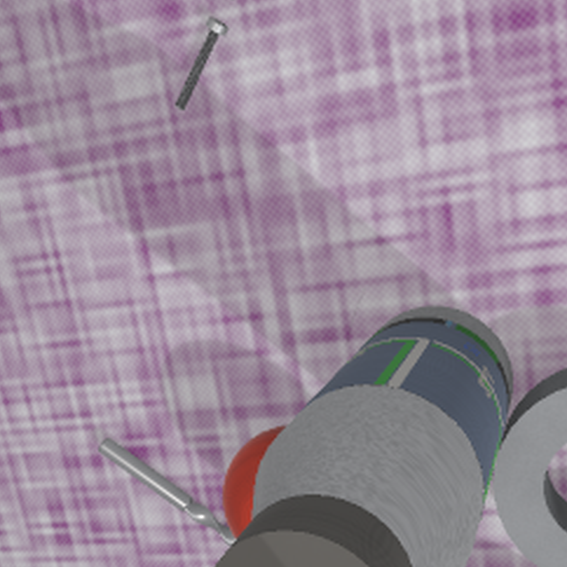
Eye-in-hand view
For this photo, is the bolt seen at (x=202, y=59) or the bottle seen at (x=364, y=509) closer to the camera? The bottle.
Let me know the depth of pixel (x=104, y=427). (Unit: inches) 11.0 in.
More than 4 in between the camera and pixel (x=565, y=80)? Yep.
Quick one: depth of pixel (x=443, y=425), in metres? 0.159 m.
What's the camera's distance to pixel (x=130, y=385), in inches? 10.8 in.
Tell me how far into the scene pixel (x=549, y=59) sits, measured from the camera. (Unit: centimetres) 22.0 cm.
